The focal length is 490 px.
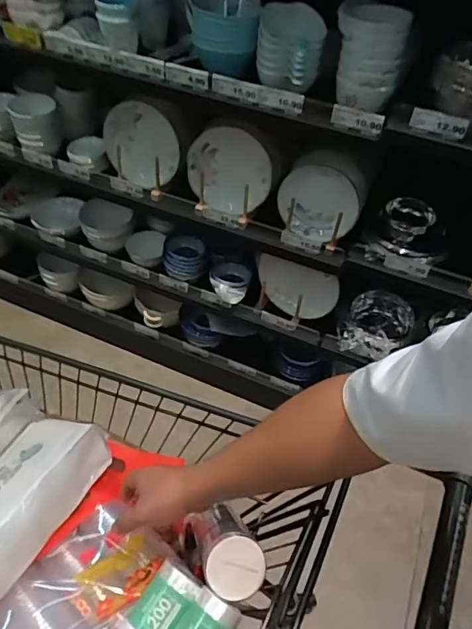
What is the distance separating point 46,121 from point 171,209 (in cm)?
37.2

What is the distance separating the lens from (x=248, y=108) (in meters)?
0.950

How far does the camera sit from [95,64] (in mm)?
1005

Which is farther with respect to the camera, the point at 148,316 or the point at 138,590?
the point at 148,316

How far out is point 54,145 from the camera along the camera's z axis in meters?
1.248

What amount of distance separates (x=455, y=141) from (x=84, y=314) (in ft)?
4.166

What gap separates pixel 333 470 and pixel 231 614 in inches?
8.13

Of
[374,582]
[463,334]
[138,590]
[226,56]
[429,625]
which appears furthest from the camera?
[374,582]

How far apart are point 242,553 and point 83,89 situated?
112.7cm

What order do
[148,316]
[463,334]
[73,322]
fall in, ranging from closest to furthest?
[463,334], [148,316], [73,322]

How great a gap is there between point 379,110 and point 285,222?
32.8 centimetres

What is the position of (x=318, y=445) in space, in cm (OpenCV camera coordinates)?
(7.4, 11.8, 44.1)

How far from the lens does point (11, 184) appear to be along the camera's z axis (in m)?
1.554

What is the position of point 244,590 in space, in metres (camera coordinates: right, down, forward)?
(0.010, 0.304, 0.540)

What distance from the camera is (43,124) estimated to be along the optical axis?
3.939 ft

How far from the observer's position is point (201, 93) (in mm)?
959

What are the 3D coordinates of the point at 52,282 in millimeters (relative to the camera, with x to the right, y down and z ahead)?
(-626, -109, 1673)

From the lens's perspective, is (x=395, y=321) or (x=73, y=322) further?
(x=73, y=322)

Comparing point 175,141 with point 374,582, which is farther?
point 374,582

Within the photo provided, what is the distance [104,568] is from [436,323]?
38.00 inches

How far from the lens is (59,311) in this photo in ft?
5.733

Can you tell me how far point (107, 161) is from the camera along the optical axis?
1242 millimetres

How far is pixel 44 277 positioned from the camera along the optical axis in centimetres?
167.9
